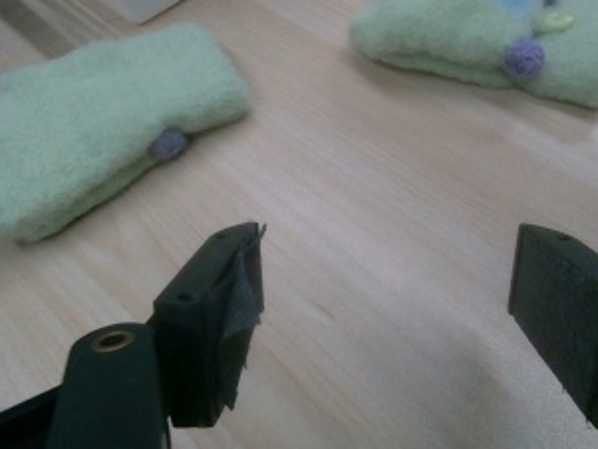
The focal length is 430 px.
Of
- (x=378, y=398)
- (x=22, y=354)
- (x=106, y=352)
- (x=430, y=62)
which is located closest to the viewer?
(x=106, y=352)

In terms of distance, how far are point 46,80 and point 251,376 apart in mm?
146

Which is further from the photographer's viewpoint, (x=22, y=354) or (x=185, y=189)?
(x=185, y=189)

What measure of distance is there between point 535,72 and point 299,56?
102 mm

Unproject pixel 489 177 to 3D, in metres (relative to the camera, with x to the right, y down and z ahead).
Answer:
(0.069, -0.017, 0.149)

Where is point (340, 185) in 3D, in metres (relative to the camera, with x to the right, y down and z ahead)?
(0.016, -0.014, 0.158)

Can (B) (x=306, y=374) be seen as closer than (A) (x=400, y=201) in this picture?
Yes

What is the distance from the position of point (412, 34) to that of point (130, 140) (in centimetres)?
11.2

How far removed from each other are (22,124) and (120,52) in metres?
0.049

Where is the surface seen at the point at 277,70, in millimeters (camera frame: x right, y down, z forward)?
(-9, -70, 197)

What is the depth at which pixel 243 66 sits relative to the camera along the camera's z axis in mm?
202

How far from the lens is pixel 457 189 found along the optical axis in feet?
0.487

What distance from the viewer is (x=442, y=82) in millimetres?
176

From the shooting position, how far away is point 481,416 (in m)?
0.111

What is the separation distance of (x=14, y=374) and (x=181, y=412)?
0.331ft

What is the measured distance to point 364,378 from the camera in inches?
4.79

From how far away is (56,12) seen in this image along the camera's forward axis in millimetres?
248

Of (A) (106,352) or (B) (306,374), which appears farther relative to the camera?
(B) (306,374)

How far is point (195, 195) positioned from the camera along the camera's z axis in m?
0.167

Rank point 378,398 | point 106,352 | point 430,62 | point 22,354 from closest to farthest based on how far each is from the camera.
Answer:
1. point 106,352
2. point 378,398
3. point 22,354
4. point 430,62

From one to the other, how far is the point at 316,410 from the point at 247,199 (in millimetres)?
78

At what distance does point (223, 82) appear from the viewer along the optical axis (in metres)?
0.177

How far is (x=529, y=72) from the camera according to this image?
0.497 ft
